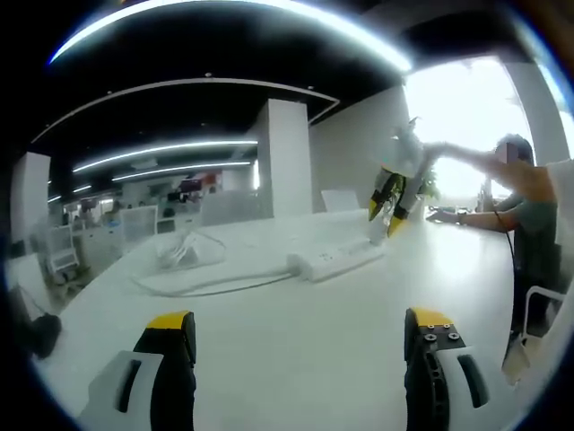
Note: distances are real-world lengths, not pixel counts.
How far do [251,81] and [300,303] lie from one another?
10.079 ft

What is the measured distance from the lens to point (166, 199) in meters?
3.640

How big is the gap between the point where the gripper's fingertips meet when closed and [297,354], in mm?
65

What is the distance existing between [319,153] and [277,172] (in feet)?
3.838

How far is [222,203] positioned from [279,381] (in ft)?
4.060

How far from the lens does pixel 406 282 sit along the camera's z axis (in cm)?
23.5

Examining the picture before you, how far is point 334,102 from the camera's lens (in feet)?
9.438

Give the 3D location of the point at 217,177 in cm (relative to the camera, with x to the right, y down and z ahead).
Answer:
(-179.5, -104.5, 413.9)

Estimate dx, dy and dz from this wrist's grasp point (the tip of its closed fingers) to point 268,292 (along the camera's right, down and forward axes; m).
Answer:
(-0.032, 0.044, 0.119)

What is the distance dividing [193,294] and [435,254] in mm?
455

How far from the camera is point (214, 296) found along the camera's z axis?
0.226 m

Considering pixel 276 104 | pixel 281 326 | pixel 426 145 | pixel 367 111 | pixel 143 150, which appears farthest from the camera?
pixel 143 150

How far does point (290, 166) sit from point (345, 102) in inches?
58.72

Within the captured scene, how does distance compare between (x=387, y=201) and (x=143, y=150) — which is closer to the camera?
(x=387, y=201)

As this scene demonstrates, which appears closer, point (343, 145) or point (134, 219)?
point (134, 219)

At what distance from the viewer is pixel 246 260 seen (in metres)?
0.346

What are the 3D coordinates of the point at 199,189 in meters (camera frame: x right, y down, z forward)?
(-2.168, -0.735, 3.957)

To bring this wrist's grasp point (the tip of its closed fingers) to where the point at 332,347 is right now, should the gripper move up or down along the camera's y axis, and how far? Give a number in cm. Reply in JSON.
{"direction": "down", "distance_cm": 6.1}

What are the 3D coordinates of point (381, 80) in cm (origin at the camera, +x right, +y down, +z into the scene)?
(124.2, -200.5, 193.0)

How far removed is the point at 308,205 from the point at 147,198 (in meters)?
3.668

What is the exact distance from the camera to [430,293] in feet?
0.635

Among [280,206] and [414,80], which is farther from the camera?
[280,206]

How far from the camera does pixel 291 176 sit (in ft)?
9.811

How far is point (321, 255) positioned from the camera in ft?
0.970

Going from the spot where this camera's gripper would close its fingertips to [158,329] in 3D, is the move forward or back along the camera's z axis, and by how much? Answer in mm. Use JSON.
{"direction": "back", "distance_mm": 58}

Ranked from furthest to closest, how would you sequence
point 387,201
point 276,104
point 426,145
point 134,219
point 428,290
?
1. point 276,104
2. point 134,219
3. point 387,201
4. point 426,145
5. point 428,290

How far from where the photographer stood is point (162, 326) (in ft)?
0.230
